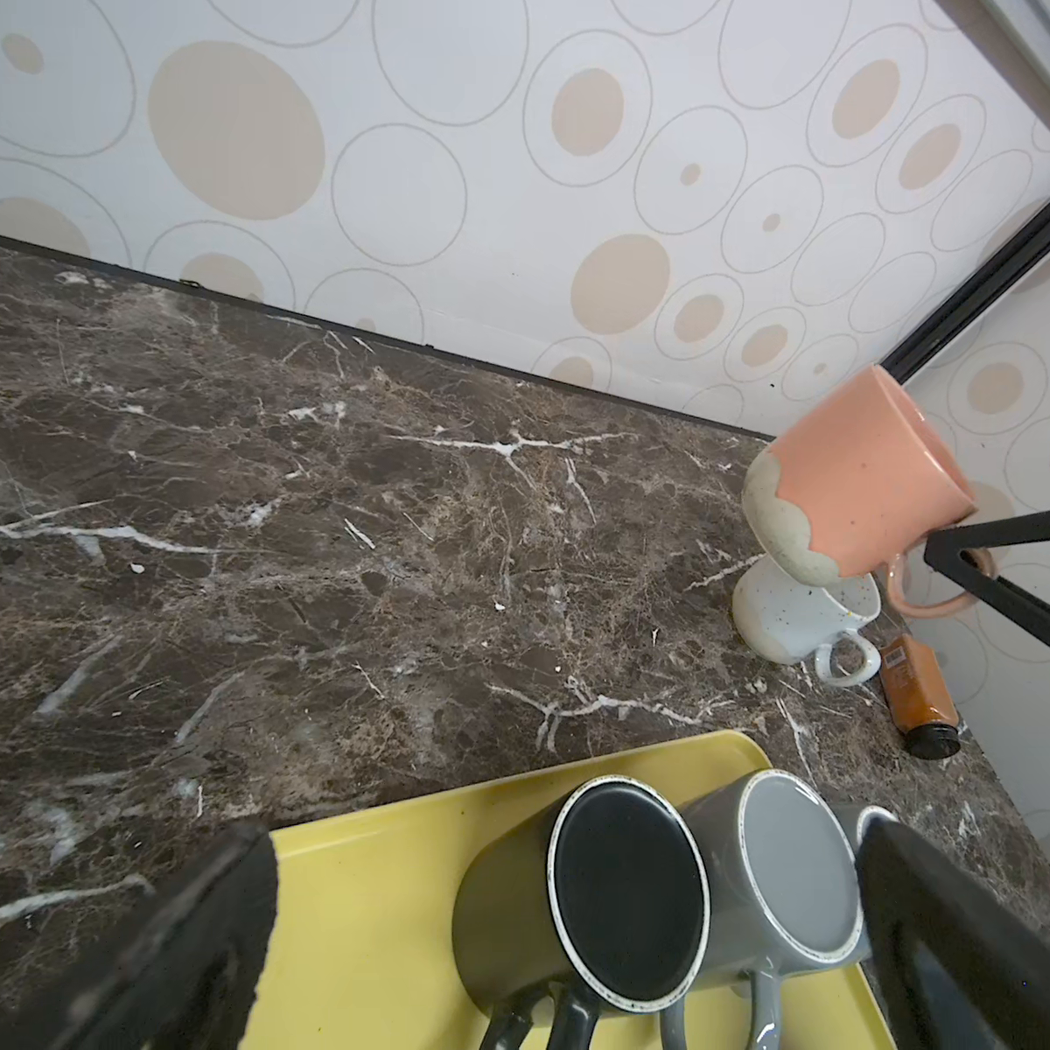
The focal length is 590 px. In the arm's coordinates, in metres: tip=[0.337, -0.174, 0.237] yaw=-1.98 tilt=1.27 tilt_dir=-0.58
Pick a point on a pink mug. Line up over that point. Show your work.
Pink mug: at (864, 473)
Where the gripper would land: (289, 1027)
Offset right in the picture: about 0.171 m
Offset up in the picture: about 0.188 m
Picture right, in the arm's axes = (cos(yaw), sin(yaw)) = (cos(-1.98), sin(-1.98)) = (-0.398, -0.917)
Picture up, in the arm's axes = (-sin(yaw), cos(yaw)) = (0.917, -0.398)
Move = offset right * picture right + offset up * picture up = 0.171 * (-0.398, -0.917) + 0.188 * (0.917, -0.398) = (0.104, -0.232) m
Target = tip + move = (0.337, -0.174) + (0.104, -0.232) = (0.441, -0.406) m
Distance to move = sqrt(0.104^2 + (-0.232)^2) = 0.254 m
Lined up already (within 0.02 m)? 0.254 >= 0.02, so no
